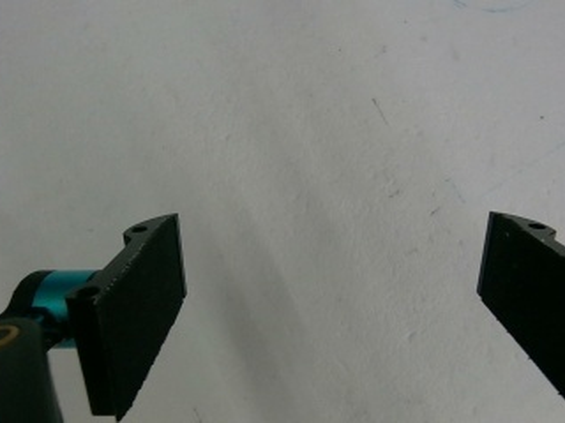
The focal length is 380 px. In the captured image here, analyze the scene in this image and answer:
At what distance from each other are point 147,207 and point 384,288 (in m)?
0.111

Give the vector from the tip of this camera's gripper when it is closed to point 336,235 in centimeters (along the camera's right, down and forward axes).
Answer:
(1.3, 0.2, 6.1)

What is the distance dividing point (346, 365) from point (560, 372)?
10.2 cm

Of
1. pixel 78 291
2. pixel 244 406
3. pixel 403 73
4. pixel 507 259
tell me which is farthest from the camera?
pixel 403 73

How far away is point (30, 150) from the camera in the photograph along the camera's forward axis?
0.164 metres

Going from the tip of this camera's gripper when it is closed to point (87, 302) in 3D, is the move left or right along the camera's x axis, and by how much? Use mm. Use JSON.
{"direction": "left", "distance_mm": 42}

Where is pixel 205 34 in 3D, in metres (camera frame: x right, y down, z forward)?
(-0.036, -0.082, 0.178)

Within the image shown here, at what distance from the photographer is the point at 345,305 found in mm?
170

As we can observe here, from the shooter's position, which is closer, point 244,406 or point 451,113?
point 244,406

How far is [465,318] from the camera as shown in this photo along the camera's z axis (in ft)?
0.574

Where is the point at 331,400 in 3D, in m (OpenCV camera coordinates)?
(0.021, 0.082, 0.165)

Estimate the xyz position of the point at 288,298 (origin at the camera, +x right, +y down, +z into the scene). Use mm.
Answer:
(3, 38, 168)

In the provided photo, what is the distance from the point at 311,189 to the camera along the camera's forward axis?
0.573 feet

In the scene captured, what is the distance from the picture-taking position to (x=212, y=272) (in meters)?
0.166

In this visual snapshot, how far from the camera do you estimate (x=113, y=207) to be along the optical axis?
0.541 ft

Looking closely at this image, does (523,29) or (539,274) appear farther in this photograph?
(523,29)

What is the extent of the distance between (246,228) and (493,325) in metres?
0.124

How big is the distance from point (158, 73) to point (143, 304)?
12.9 cm

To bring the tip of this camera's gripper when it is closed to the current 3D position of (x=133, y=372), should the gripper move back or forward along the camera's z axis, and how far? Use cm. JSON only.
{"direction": "back", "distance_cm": 4.0}

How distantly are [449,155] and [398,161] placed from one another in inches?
1.04

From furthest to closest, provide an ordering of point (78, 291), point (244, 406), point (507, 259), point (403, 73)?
point (403, 73)
point (244, 406)
point (507, 259)
point (78, 291)

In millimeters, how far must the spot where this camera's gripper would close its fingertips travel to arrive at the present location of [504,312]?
50

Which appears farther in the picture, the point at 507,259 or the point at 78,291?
the point at 507,259

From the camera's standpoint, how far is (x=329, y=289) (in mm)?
170

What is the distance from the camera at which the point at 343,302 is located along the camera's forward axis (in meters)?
0.170

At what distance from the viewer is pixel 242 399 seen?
0.161 metres

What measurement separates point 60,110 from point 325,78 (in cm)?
11.9
